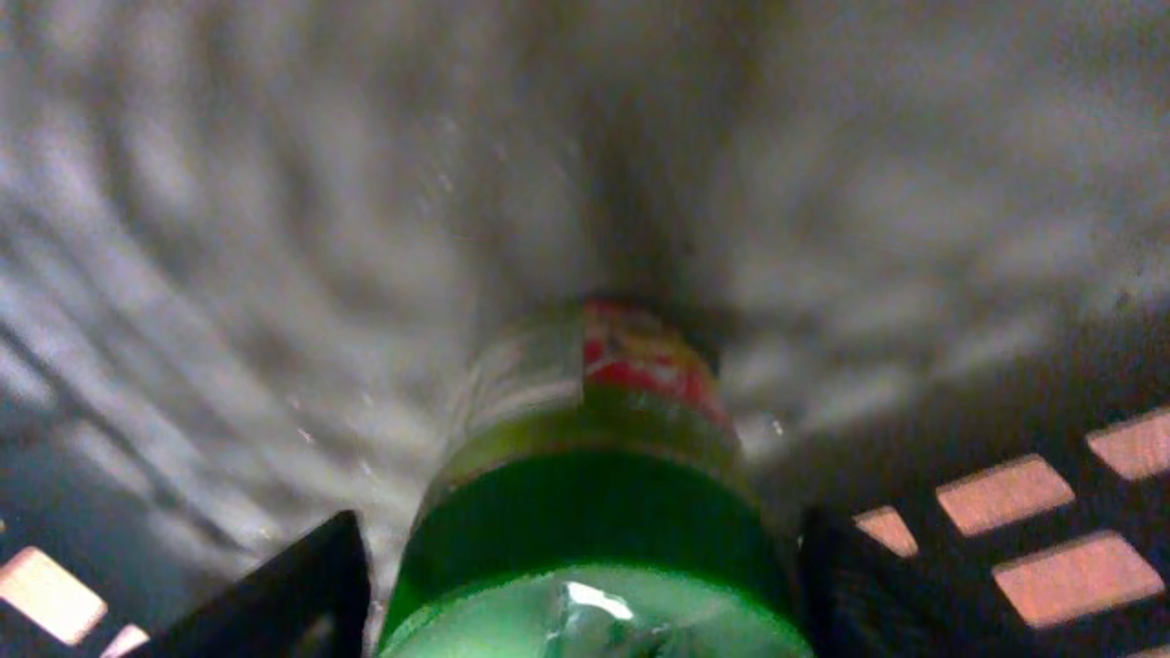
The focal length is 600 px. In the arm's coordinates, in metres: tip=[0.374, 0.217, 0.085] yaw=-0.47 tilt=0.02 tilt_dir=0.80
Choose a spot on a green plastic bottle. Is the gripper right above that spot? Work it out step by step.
Green plastic bottle: pixel (591, 549)
Going straight down, the gripper lands at: (581, 540)
Offset right in the image ≈ 0.001 m
Offset up in the image ≈ 0.016 m
Image right, in the arm's axes = (cos(yaw), sin(yaw)) = (cos(-0.47), sin(-0.47)) = (0.892, -0.453)
Image up, in the arm's axes = (-sin(yaw), cos(yaw)) = (0.453, 0.892)
Move = offset right × image right + offset up × image up = 0.001 × (0.892, -0.453) + 0.016 × (0.453, 0.892) = (0.008, 0.014) m
Goal = tip + move = (0.374, 0.217) + (0.008, 0.014) = (0.382, 0.231) m
Length of the move = √(0.008² + 0.014²) = 0.016 m
Lined up (within 0.02 m)? 0.016 < 0.02, so yes
